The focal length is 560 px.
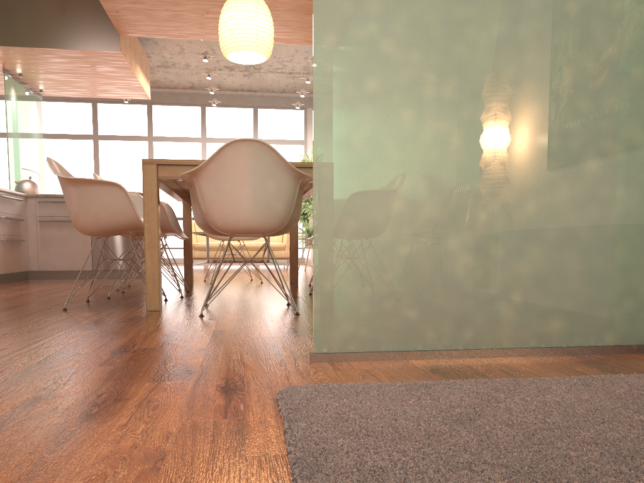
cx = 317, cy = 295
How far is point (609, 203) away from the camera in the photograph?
5.78ft

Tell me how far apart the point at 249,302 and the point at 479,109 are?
2.13m

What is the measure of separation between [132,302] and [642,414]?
2981mm

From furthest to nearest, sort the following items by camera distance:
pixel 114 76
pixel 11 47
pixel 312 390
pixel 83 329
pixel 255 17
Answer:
pixel 114 76 > pixel 11 47 > pixel 255 17 > pixel 83 329 > pixel 312 390

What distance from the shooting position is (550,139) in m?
1.72

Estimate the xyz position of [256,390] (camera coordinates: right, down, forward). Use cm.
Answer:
(-15, 23, 135)

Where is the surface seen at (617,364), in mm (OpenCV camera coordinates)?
(887, 205, 1646)

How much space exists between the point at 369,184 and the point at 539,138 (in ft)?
1.82

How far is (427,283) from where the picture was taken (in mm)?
1704

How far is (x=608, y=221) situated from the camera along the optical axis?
1765mm

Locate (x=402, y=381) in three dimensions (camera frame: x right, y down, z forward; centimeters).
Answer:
(22, 22, 144)

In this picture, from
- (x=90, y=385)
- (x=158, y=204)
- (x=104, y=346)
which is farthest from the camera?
(x=158, y=204)

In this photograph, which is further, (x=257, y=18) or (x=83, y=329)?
(x=257, y=18)

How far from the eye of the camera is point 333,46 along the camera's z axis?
5.26 feet

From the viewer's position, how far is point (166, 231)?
3.84m

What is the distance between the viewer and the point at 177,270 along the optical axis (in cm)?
831

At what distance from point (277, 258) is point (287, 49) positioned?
3.30 m

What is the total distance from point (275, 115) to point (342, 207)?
10.0 m

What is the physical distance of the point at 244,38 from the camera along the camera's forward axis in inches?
157

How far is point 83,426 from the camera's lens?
42.5 inches

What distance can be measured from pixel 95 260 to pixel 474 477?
583 cm

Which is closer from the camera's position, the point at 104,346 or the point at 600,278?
the point at 600,278

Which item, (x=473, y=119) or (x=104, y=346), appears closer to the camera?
(x=473, y=119)
